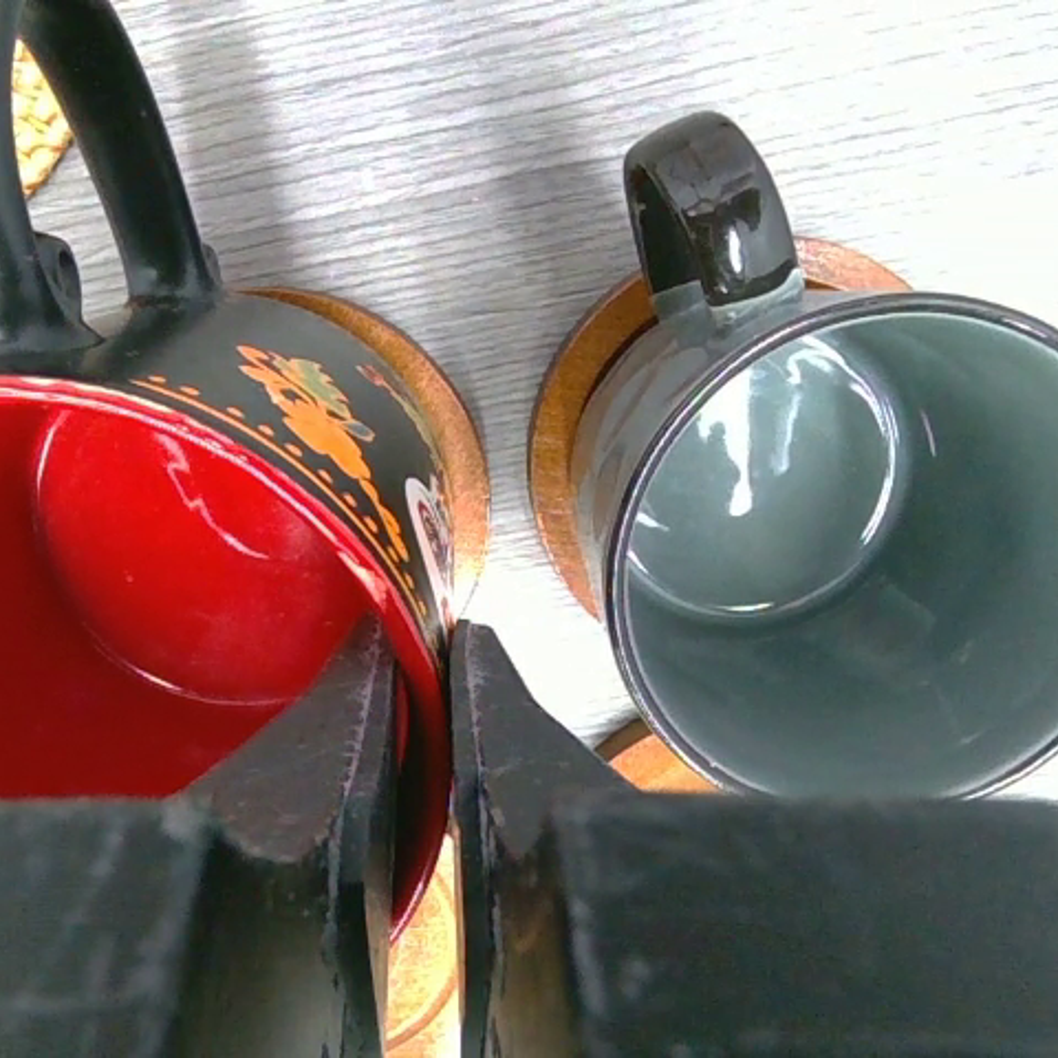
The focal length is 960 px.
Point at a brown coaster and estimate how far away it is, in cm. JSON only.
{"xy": [836, 265], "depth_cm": 22.0}
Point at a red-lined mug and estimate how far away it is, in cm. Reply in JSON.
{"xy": [49, 560], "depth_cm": 19.2}
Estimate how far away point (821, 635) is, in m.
0.23
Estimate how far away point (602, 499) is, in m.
0.17
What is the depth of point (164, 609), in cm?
19.6
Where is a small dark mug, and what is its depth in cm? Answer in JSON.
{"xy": [867, 472], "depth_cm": 22.8}
